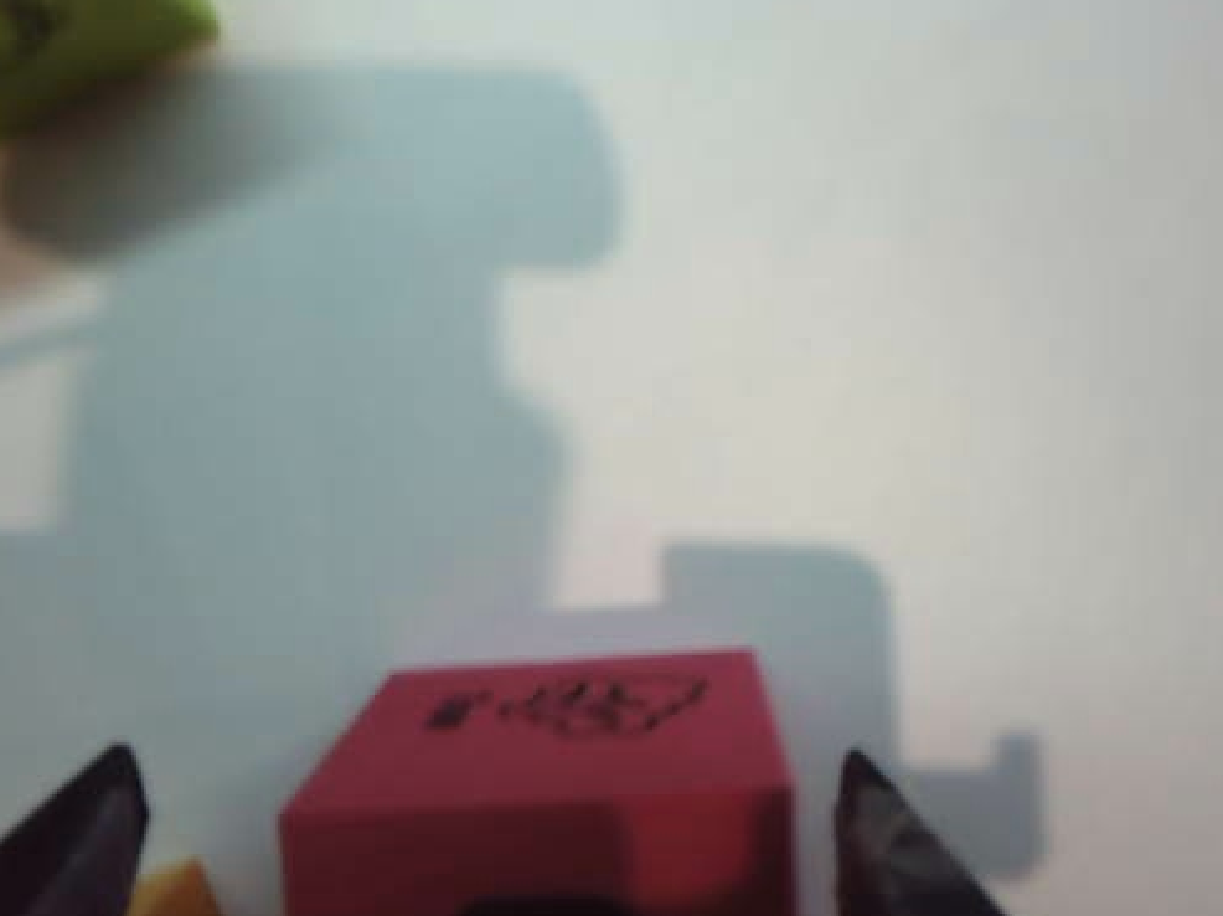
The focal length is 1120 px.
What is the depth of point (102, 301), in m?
0.161
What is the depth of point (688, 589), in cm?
15.8
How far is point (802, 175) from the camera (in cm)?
15.6
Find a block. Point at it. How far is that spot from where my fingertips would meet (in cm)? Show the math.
Where the fingertips would meet: at (484, 792), depth ~ 9.5 cm
Block: at (544, 793), depth ~ 11.0 cm
Forward = object depth - fingertip depth = 11.0 - 9.5 = 1.5 cm
Right of the fingertips ~ 0.4 cm
Down from the fingertips ~ 0.6 cm
Total distance = sqrt(forward**2 + right**2 + down**2) = sqrt(1.5**2 + 0.4**2 + 0.6**2) = 1.7 cm
